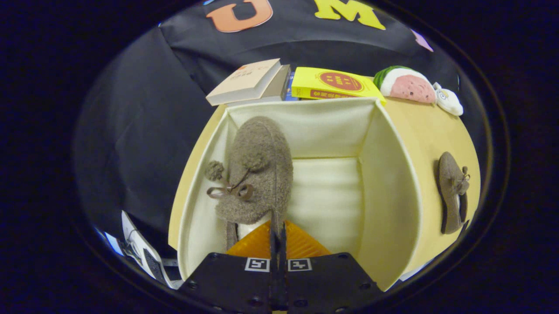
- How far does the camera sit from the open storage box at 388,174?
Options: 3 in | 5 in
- 5 in
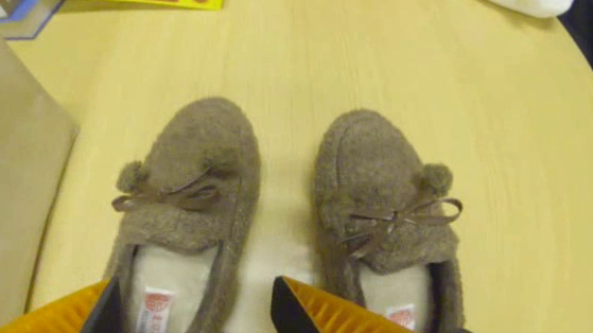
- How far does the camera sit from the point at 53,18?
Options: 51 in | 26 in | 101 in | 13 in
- 13 in
